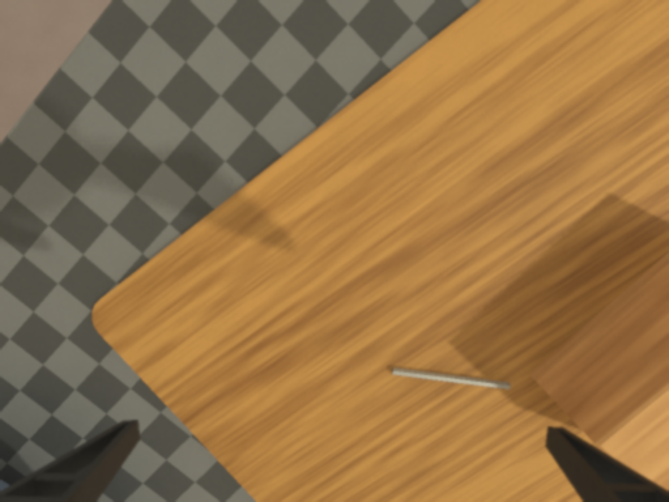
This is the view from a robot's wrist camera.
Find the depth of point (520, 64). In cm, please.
14.5cm

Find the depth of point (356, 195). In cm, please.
15.4cm

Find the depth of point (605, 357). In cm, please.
14.7cm

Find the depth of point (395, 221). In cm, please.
15.6cm

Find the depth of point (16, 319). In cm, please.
16.5cm

